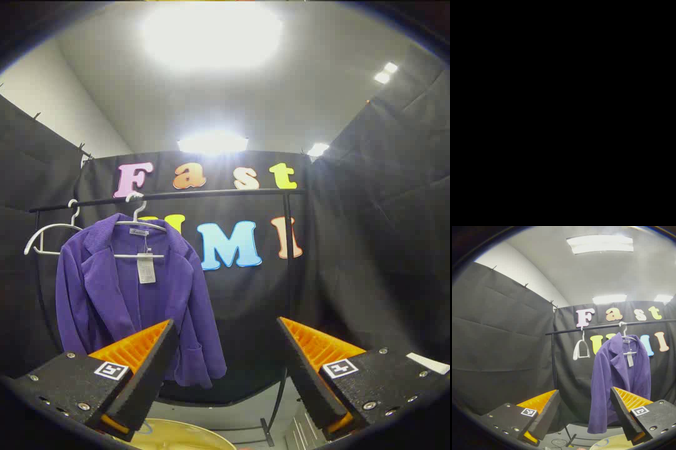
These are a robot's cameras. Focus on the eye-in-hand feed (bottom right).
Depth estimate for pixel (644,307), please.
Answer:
Around 1.296 m
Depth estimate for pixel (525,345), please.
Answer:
Around 1.228 m
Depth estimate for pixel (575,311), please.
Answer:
Around 1.825 m
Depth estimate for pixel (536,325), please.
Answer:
Around 1.496 m
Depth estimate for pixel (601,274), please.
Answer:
Around 1.999 m
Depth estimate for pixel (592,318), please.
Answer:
Around 1.648 m
